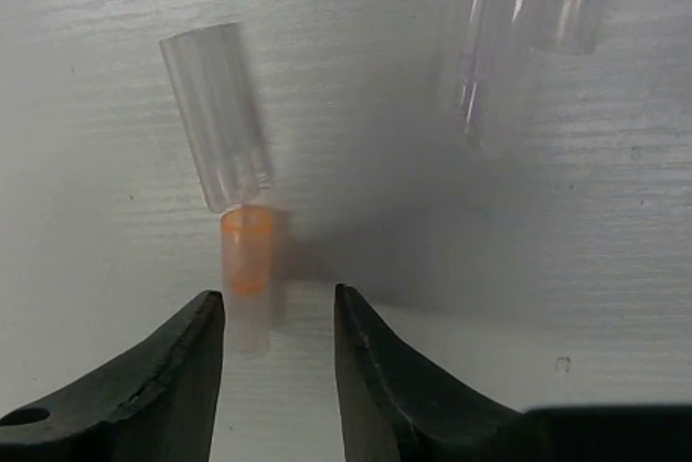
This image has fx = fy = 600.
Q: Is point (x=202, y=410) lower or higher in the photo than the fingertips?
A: lower
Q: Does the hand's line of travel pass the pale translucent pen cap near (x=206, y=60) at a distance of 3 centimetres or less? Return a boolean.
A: false
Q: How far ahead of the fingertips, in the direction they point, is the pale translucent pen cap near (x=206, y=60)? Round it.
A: 0.04 metres
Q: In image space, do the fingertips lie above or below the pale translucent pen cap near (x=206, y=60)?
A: below
